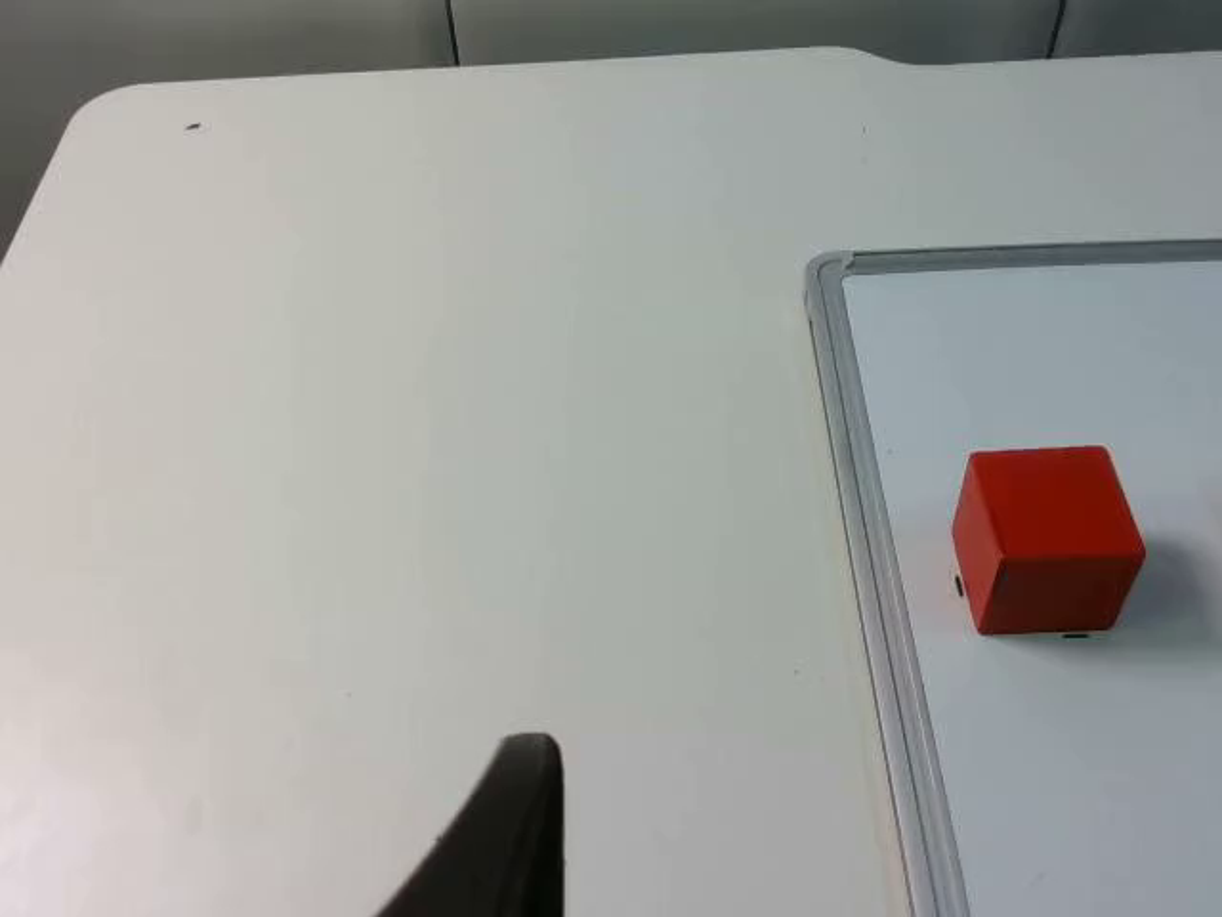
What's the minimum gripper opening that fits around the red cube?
7.3 centimetres
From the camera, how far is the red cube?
40.7 centimetres
